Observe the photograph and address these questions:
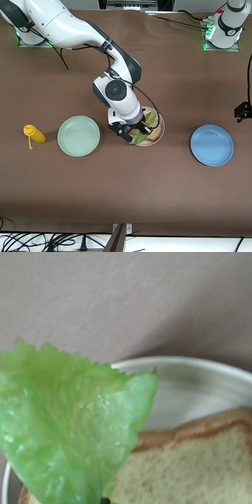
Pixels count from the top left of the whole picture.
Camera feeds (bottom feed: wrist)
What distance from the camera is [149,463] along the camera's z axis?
0.204 meters

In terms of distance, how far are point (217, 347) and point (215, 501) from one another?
0.080m

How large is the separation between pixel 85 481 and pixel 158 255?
0.410ft

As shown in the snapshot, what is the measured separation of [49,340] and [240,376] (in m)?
0.110

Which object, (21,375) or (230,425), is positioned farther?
(230,425)

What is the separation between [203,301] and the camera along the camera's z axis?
202mm

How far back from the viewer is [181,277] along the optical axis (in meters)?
0.202

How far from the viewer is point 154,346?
213 mm

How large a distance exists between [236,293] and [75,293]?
0.282 feet

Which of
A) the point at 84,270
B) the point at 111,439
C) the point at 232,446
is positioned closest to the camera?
the point at 111,439

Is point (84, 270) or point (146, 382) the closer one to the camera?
point (146, 382)

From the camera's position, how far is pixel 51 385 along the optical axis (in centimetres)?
14.5

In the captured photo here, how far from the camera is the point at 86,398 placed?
14.5cm

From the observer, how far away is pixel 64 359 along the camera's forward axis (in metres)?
0.157

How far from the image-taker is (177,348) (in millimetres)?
211

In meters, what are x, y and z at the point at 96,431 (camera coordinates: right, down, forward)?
(-0.011, 0.019, 0.140)

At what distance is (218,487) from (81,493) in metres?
0.095

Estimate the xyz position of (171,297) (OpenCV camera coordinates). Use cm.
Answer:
(2.3, -4.2, 20.5)

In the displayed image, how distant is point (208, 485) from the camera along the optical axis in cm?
20.0

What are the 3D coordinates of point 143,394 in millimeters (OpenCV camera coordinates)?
(6, 6, 146)

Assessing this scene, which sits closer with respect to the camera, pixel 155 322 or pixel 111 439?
pixel 111 439

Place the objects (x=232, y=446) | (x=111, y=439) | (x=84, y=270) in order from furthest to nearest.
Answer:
(x=84, y=270) → (x=232, y=446) → (x=111, y=439)

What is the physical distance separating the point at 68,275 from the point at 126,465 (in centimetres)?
10.8
